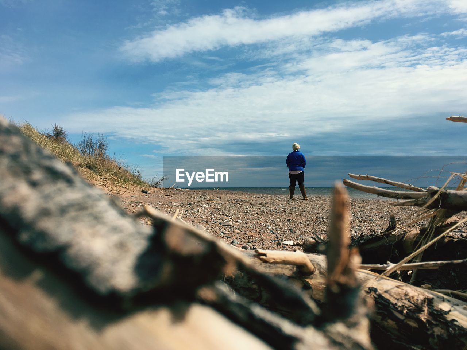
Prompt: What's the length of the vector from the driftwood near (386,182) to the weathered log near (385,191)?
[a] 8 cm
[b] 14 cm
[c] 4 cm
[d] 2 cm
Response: [b]

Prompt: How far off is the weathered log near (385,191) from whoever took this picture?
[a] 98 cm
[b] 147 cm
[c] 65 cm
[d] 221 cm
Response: [b]

